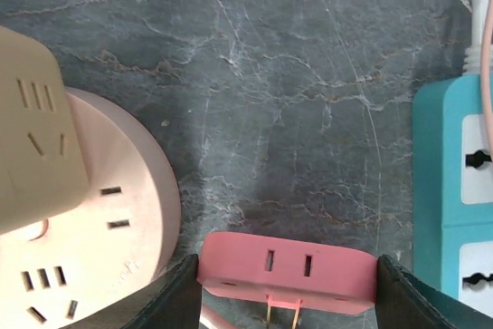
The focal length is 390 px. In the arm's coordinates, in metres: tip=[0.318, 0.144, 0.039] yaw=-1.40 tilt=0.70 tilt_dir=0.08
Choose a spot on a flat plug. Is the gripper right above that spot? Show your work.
Flat plug: pixel (288, 274)
Spot straight below the gripper: (289, 262)
Offset right in the picture: about -0.003 m
Offset up in the picture: about 0.002 m
Picture right, in the arm's axes = (cos(yaw), sin(yaw)) = (cos(-1.40), sin(-1.40)) = (0.170, -0.985)
Picture up, in the arm's axes = (-sin(yaw), cos(yaw)) = (0.985, 0.170)
Move = offset right * picture right + offset up * picture up = -0.003 * (0.170, -0.985) + 0.002 * (0.985, 0.170) = (0.001, 0.003) m
New position = tip + move = (0.318, 0.144) + (0.001, 0.003) = (0.319, 0.147) m
Distance to move = sqrt(0.001^2 + 0.003^2) = 0.003 m
Lined up (within 0.02 m)? 0.003 < 0.02, so yes
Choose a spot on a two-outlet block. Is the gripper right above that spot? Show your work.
Two-outlet block: pixel (492, 208)
Spot straight below the gripper: (289, 262)
Offset right in the picture: about 0.078 m
Offset up in the picture: about 0.019 m
Picture right, in the arm's axes = (cos(yaw), sin(yaw)) = (cos(-1.40), sin(-1.40)) = (0.170, -0.985)
Picture up, in the arm's axes = (-sin(yaw), cos(yaw)) = (0.985, 0.170)
Move = offset right * picture right + offset up * picture up = 0.078 * (0.170, -0.985) + 0.019 * (0.985, 0.170) = (0.032, -0.074) m
New position = tip + move = (0.318, 0.144) + (0.032, -0.074) = (0.350, 0.070) m
Distance to move = sqrt(0.032^2 + (-0.074)^2) = 0.081 m
Lined up (within 0.02 m)? 0.081 >= 0.02, so no
